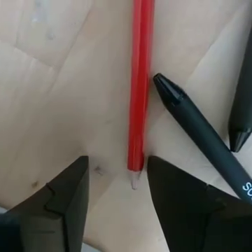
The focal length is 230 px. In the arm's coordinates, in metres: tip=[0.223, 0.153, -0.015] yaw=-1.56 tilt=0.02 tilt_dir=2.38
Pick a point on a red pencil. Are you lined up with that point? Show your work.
Red pencil: pixel (140, 83)
Where the gripper would land: (120, 167)
Offset right in the picture ≈ 0.005 m
Offset up in the picture ≈ 0.042 m
Picture right, in the arm's axes = (cos(yaw), sin(yaw)) = (cos(-1.56), sin(-1.56)) = (0.011, -1.000)
Picture up, in the arm's axes = (-sin(yaw), cos(yaw)) = (1.000, 0.011)
Move = offset right * picture right + offset up * picture up = 0.005 * (0.011, -1.000) + 0.042 * (1.000, 0.011) = (0.042, -0.005) m
Target = tip + move = (0.223, 0.153) + (0.042, -0.005) = (0.265, 0.148) m
Distance to move = sqrt(0.042^2 + (-0.005)^2) = 0.042 m
Lined up (within 0.02 m)? 0.042 >= 0.02, so no
